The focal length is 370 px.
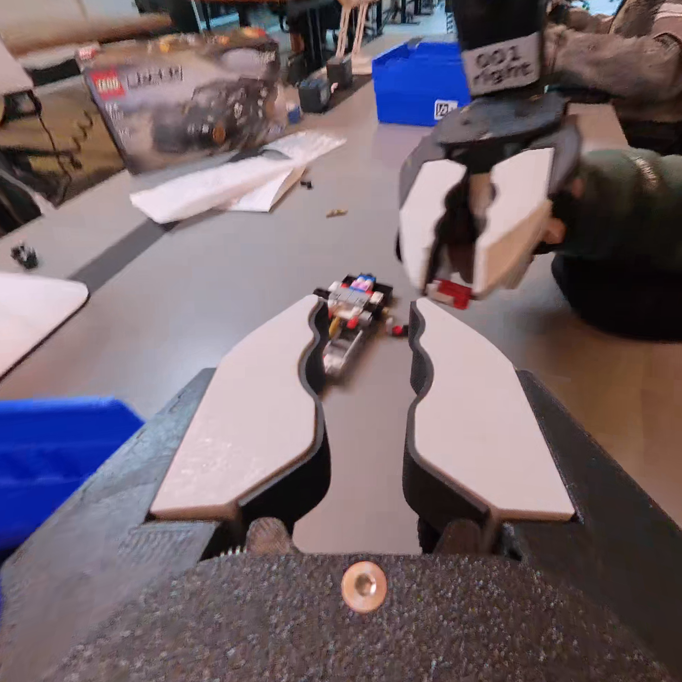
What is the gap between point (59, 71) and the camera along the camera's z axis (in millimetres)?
1616

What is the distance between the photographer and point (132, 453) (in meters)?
0.075

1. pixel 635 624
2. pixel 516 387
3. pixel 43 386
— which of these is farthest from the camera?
pixel 43 386

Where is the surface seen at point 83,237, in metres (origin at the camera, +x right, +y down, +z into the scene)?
(-0.305, -0.125, 0.473)

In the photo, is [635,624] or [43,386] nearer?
[635,624]

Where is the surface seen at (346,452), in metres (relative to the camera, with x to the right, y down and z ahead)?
(0.005, 0.072, 0.246)

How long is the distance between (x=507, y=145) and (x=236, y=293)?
26.7 centimetres

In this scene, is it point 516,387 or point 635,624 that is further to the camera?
point 516,387

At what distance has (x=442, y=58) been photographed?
0.722 metres

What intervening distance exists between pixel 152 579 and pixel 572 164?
210 mm

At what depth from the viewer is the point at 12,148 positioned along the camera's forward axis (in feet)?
7.686

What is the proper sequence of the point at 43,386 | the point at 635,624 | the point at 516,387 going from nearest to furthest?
1. the point at 635,624
2. the point at 516,387
3. the point at 43,386

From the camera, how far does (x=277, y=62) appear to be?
0.569 metres

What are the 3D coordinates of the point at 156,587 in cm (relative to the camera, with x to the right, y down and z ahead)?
(-2.3, 3.2, 5.2)

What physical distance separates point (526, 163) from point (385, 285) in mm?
172

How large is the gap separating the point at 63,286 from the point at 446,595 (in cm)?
46.4

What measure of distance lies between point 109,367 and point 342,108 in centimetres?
73.2

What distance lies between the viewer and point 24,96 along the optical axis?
6.978 feet

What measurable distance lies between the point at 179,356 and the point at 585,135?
713mm

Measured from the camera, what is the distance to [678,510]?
0.198m

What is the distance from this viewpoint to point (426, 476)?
6.9 centimetres

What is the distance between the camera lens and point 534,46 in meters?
0.186
